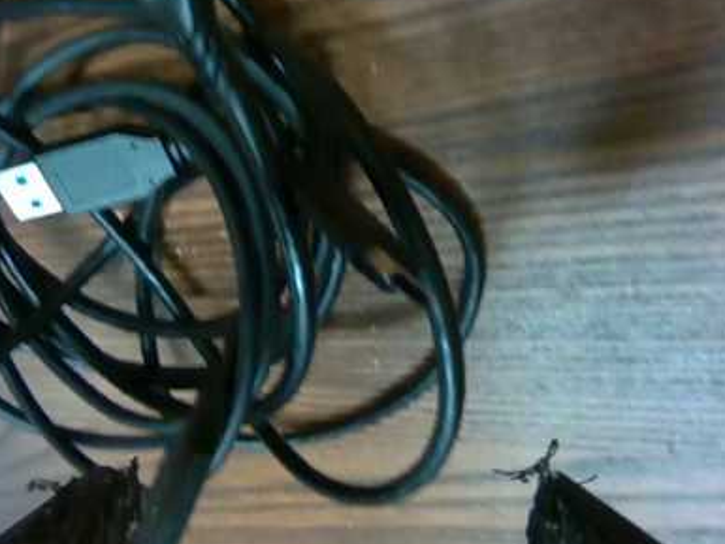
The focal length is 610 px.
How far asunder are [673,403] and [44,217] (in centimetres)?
17.5

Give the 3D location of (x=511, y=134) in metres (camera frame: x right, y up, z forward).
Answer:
(0.029, 0.027, 0.121)

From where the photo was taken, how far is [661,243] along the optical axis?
0.121 metres

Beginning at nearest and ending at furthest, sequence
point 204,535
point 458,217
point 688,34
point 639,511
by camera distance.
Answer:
1. point 688,34
2. point 458,217
3. point 639,511
4. point 204,535

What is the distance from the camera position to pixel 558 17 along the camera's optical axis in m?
0.108

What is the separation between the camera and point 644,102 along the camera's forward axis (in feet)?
0.362

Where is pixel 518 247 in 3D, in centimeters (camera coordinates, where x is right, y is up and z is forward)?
(3.3, 0.5, 13.2)

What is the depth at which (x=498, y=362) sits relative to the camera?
0.148 m

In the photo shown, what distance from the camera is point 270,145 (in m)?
0.098

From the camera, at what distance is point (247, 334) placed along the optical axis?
11.5 centimetres

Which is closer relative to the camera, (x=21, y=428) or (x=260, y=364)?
(x=260, y=364)

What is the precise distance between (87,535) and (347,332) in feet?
0.304

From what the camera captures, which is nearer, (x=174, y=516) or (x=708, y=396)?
(x=174, y=516)

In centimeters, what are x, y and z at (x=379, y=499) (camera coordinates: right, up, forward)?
(0.5, -6.6, 17.6)

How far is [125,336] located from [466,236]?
116mm

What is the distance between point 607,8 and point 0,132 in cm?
12.0

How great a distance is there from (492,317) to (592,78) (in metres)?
0.056

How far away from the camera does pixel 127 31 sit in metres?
0.128

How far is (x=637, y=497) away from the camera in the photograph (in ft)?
0.504

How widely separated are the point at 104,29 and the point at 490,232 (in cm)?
9.4

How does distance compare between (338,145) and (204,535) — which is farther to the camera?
(204,535)

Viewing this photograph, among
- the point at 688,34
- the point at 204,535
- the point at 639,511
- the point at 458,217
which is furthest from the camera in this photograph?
the point at 204,535

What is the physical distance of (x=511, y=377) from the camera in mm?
149
